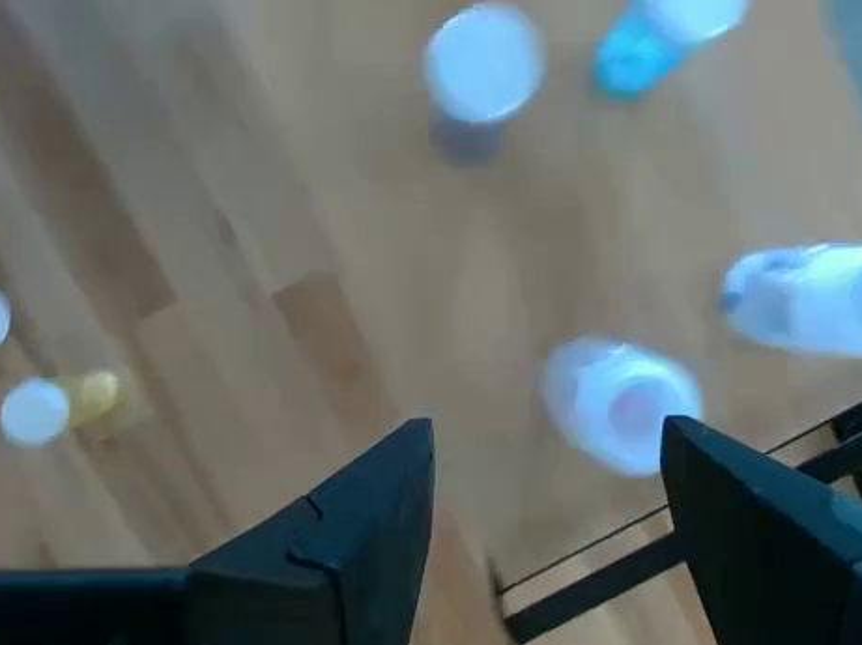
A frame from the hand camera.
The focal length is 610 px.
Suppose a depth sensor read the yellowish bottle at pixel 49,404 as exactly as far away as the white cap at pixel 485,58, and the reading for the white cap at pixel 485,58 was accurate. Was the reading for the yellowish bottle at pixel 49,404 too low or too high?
too low
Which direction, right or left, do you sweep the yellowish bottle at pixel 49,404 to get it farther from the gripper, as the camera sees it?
left
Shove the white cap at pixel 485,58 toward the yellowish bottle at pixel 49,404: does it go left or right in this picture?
left
